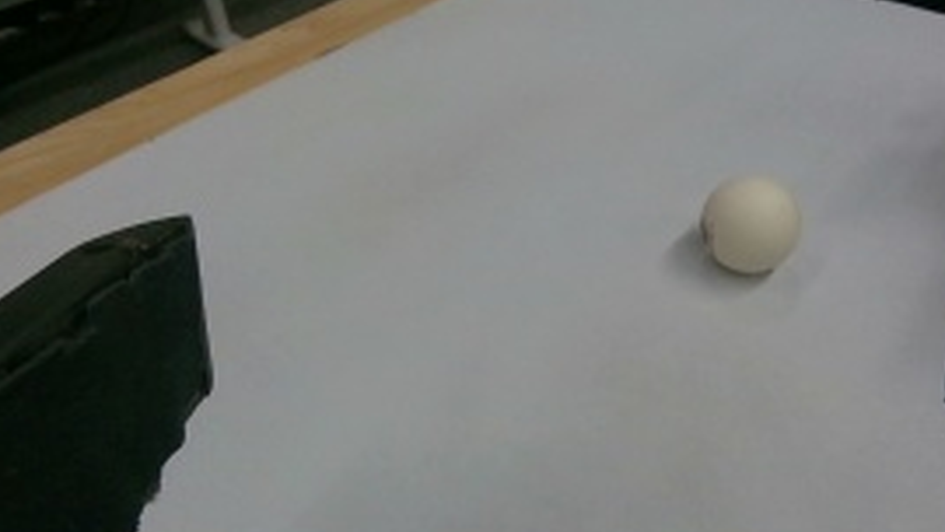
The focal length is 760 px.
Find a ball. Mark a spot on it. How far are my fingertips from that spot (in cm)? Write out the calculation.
Where the fingertips would meet: at (571, 271), depth ≈ 11.4 cm
Ball: at (750, 225), depth ≈ 29.6 cm
Forward = object depth − fingertip depth = 29.6 − 11.4 = 18.2 cm
Right of the fingertips ≈ 8.5 cm
Down from the fingertips ≈ -0.6 cm
Total distance = √(forward² + right² + down²) = √(18.2² + 8.5² + (-0.6)²) = 20.1 cm
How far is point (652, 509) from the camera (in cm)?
23.9
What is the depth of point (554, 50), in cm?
47.8
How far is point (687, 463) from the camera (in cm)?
25.1
